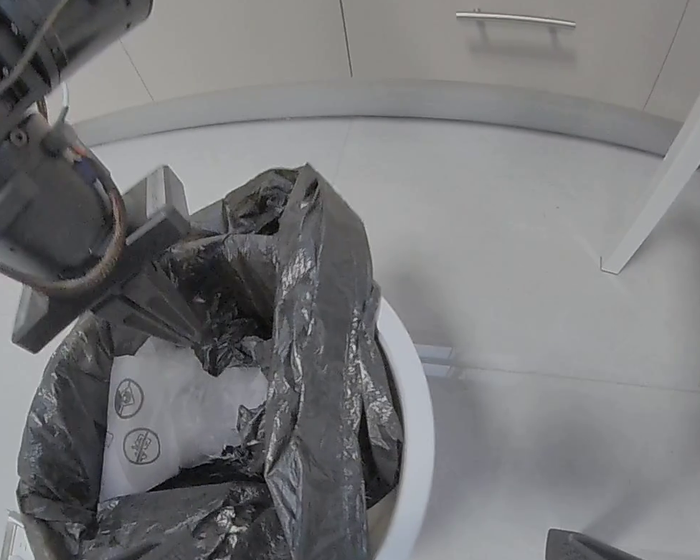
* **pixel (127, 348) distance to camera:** 22.6 cm
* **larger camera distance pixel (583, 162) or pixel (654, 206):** pixel (583, 162)
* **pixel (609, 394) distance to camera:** 36.1 cm
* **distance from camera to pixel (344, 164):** 62.0 cm
